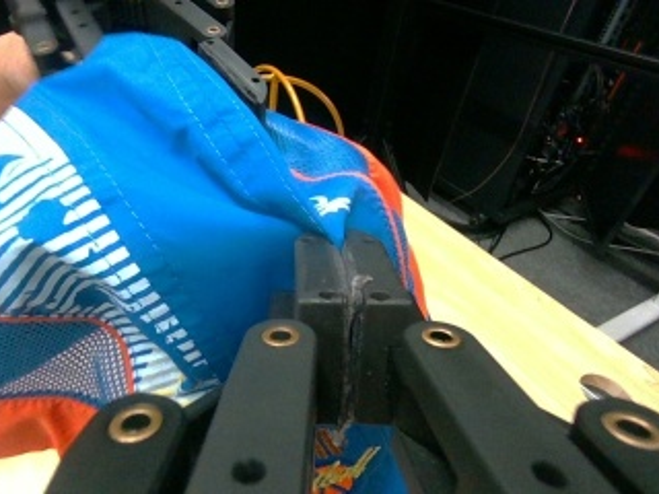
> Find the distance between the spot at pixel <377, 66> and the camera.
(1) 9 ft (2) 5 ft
(2) 5 ft
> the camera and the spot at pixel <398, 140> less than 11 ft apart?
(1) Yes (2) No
(1) Yes
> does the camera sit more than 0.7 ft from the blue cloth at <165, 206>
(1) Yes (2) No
(2) No
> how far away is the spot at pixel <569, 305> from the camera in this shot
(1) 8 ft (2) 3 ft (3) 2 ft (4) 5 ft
(4) 5 ft
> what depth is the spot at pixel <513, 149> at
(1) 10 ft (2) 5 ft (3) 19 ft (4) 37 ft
(2) 5 ft
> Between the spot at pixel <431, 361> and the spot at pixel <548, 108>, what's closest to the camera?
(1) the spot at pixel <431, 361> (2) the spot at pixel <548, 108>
(1) the spot at pixel <431, 361>
